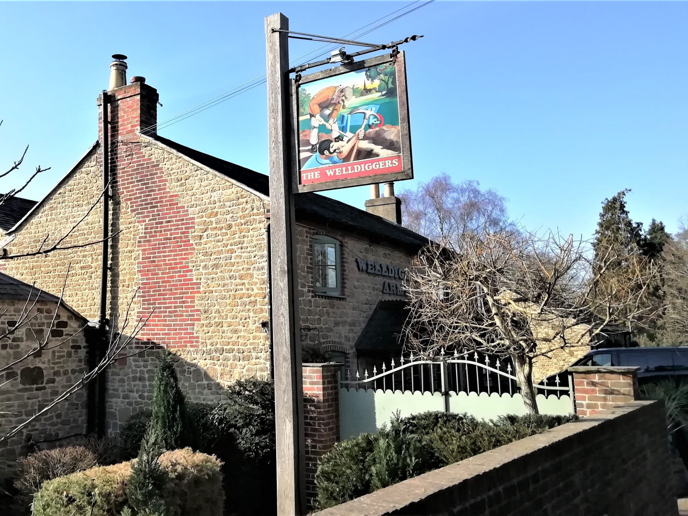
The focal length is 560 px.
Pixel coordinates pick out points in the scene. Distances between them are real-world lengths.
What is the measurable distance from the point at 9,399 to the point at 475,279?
27.5 feet

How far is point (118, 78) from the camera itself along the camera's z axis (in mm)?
12925

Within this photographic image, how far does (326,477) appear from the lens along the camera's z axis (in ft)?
18.5

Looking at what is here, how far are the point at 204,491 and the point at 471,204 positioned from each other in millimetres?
30795

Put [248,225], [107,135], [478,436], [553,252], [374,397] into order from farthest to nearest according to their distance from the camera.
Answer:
[107,135] > [248,225] > [374,397] > [553,252] > [478,436]

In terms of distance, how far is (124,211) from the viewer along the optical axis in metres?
12.0

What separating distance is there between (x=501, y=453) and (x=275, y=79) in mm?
3897

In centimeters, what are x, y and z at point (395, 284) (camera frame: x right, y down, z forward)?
(135, 68, 1448)

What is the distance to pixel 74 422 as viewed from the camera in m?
11.2

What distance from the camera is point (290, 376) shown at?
5008 millimetres

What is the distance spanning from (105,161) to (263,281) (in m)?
4.95

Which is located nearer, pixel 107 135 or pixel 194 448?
pixel 194 448

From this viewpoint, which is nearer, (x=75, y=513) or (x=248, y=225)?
(x=75, y=513)

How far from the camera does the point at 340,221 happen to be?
1177 centimetres

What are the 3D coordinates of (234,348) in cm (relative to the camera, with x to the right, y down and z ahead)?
(-204, 169, 1042)

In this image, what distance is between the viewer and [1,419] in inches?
188

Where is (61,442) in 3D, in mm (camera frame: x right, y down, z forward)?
(-5495, 3584, 10832)

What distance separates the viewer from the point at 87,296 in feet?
40.1

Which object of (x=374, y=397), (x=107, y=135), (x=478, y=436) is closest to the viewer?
(x=478, y=436)

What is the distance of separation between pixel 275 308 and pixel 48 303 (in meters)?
7.50

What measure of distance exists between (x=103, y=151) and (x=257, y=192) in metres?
4.37

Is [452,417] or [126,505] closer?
[126,505]

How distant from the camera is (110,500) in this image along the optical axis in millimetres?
5943
